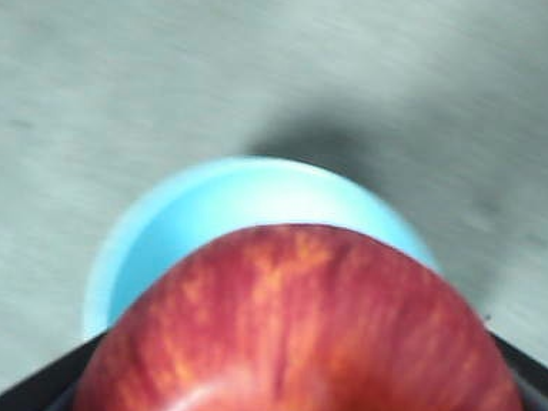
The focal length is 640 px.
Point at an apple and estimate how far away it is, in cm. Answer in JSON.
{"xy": [294, 344], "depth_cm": 8.2}
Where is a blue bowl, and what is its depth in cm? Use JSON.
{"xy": [219, 197], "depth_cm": 23.6}
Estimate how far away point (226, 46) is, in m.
0.26
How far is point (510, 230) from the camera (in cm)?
26.1
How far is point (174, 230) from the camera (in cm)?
23.7
